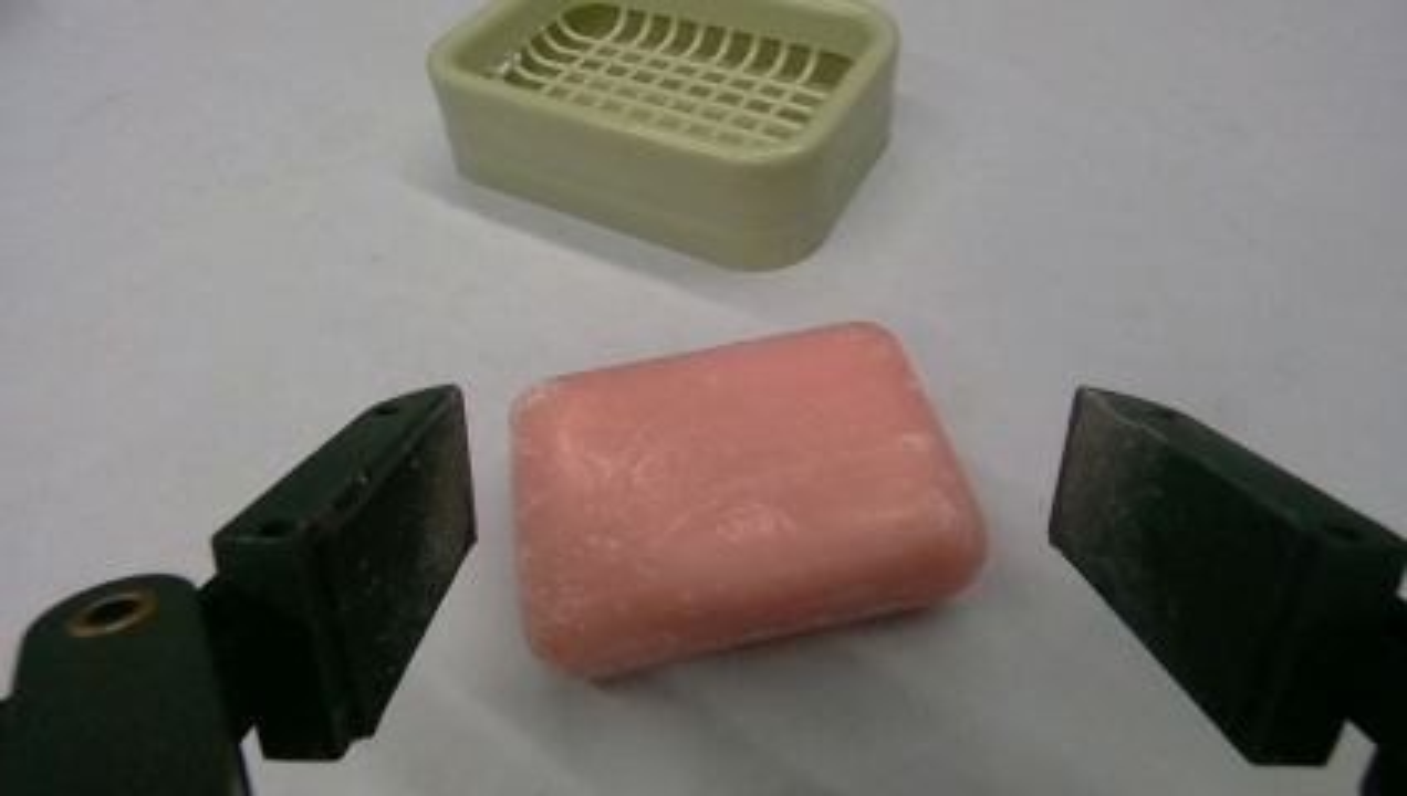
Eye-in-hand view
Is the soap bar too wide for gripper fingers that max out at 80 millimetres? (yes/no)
no
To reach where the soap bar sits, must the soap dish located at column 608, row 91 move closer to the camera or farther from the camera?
closer
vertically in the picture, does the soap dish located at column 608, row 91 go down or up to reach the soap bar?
down
